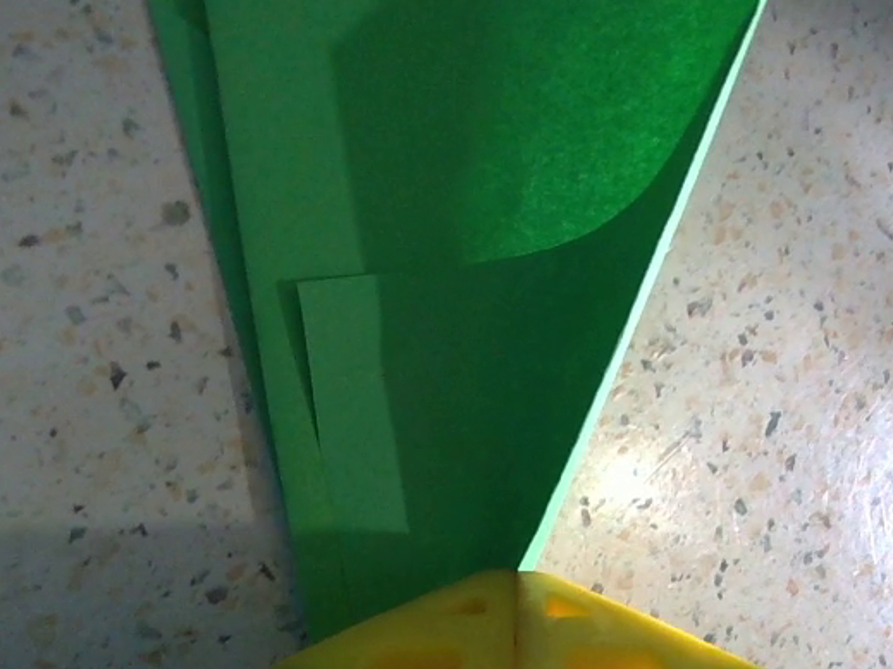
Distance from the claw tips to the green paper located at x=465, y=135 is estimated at seventy millimetres.
